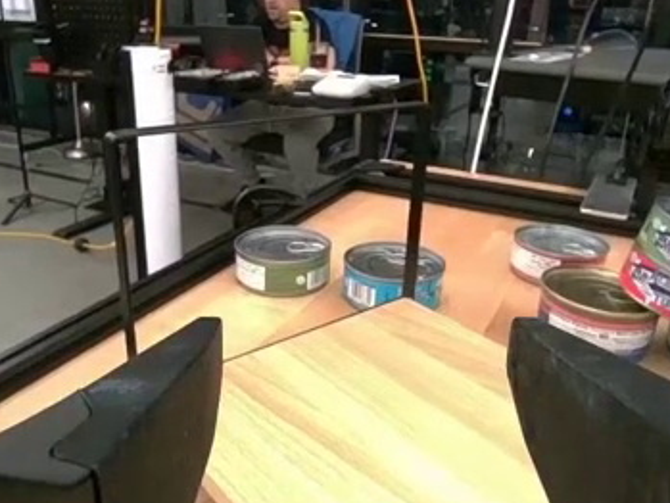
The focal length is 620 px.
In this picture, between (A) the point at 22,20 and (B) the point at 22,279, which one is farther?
(A) the point at 22,20

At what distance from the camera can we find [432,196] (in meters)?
0.804

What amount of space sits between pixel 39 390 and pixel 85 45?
7.696 feet

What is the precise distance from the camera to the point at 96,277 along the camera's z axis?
2.654 m

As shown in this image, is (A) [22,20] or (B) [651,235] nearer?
(B) [651,235]

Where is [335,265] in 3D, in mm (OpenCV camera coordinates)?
(-1, 13, 594)

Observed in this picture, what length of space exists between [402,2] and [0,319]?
2570 mm

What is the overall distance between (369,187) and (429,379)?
507mm

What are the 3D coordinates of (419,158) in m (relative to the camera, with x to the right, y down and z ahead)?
(0.054, -0.060, 0.402)

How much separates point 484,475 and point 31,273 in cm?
276.5

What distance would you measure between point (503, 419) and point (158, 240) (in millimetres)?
2115

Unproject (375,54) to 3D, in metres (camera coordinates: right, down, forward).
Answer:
(0.214, -1.061, 3.334)

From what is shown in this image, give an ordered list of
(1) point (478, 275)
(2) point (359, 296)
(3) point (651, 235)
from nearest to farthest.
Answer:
(3) point (651, 235), (2) point (359, 296), (1) point (478, 275)

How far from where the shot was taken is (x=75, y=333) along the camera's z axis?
1.426ft

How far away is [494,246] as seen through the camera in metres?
0.666

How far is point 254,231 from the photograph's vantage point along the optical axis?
587 millimetres

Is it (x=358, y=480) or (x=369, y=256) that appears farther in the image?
(x=369, y=256)

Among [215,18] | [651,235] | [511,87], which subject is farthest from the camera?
[215,18]

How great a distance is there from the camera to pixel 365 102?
2.288m

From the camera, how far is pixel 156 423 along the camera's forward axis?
71 mm

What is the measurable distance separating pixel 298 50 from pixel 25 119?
2720 mm

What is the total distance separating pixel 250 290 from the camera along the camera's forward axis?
538 millimetres

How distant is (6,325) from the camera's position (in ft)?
7.379
